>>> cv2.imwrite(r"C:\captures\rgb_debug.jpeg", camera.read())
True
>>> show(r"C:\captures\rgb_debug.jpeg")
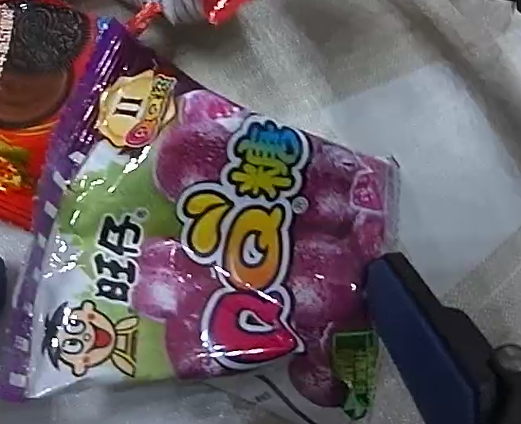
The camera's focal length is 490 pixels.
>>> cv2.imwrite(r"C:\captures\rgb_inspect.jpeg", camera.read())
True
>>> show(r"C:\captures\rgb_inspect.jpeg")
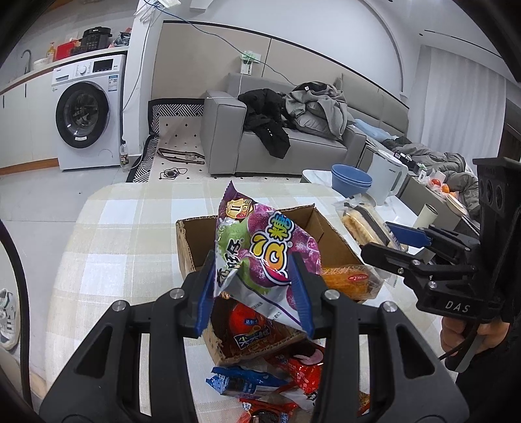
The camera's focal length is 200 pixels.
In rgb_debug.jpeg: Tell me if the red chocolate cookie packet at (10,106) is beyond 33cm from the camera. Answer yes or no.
No
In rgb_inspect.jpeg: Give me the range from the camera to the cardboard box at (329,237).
It's roughly 33.2cm from the lens.
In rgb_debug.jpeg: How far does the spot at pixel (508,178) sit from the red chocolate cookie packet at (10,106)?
Looks like 20.4cm.
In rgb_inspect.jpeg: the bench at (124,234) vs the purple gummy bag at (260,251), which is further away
The more distant is the bench.
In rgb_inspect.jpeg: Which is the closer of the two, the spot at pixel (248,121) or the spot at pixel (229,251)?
The spot at pixel (229,251), it seems.
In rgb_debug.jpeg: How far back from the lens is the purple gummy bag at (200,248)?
The camera is 13.4cm from the purple gummy bag at (200,248).
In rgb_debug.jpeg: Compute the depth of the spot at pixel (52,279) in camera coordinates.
Estimated at 12.4cm.
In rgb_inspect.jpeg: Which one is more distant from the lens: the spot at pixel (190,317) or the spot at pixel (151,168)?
Probably the spot at pixel (151,168).
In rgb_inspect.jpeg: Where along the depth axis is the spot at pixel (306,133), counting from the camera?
198.6cm or so.
